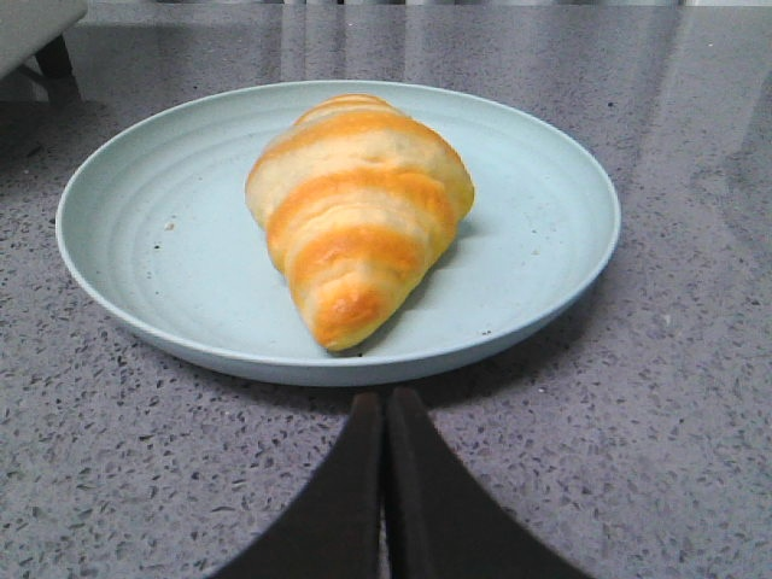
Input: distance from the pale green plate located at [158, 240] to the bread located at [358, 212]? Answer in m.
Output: roughly 0.09 m
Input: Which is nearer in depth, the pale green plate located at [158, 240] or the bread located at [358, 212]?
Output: the bread
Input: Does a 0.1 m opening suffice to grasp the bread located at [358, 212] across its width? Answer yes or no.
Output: yes
